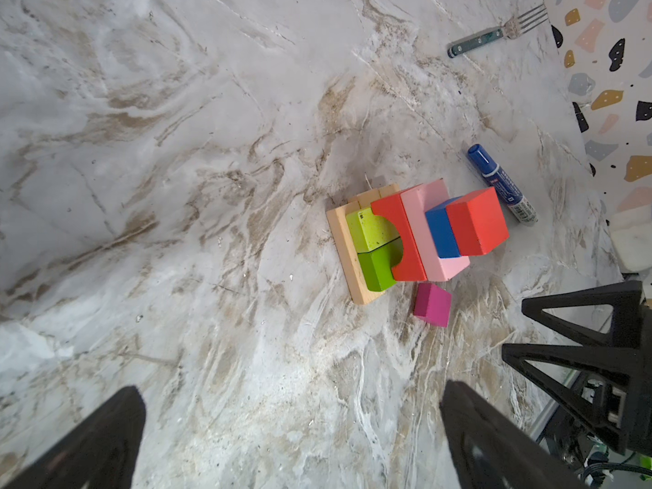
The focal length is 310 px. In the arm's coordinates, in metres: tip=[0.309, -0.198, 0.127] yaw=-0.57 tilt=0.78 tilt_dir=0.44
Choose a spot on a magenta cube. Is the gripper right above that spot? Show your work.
Magenta cube: at (432, 299)
Spot straight below the gripper: (205, 345)
Gap right in the picture ≈ 0.198 m
Gap up in the picture ≈ 0.023 m
Picture right, in the arm's axes = (cos(yaw), sin(yaw)) = (cos(-0.57), sin(-0.57)) = (0.842, -0.540)
Picture up, in the arm's axes = (-sin(yaw), cos(yaw)) = (0.540, 0.842)
Move = gap right * picture right + gap up * picture up = 0.198 * (0.842, -0.540) + 0.023 * (0.540, 0.842) = (0.179, -0.088) m
Target = tip + move = (0.309, -0.198) + (0.179, -0.088) = (0.488, -0.286) m
Distance to move = sqrt(0.179^2 + (-0.088)^2) = 0.199 m
Lined up (within 0.02 m)? 0.199 >= 0.02, so no
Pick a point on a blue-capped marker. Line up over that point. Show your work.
Blue-capped marker: at (493, 174)
Spot straight below the gripper: (205, 345)
Gap right in the picture ≈ 0.310 m
Gap up in the picture ≈ 0.151 m
Picture right, in the arm's axes = (cos(yaw), sin(yaw)) = (cos(-0.57), sin(-0.57)) = (0.842, -0.540)
Picture up, in the arm's axes = (-sin(yaw), cos(yaw)) = (0.540, 0.842)
Move = gap right * picture right + gap up * picture up = 0.310 * (0.842, -0.540) + 0.151 * (0.540, 0.842) = (0.343, -0.040) m
Target = tip + move = (0.309, -0.198) + (0.343, -0.040) = (0.652, -0.238) m
Distance to move = sqrt(0.343^2 + (-0.040)^2) = 0.345 m
Already lined up (within 0.02 m)? 0.345 >= 0.02, so no
